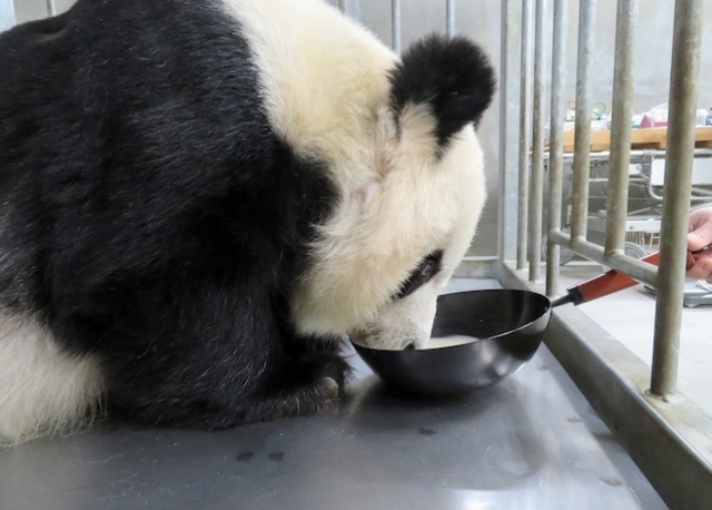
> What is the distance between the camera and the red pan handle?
~93.9cm
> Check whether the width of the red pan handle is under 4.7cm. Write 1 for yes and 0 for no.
1
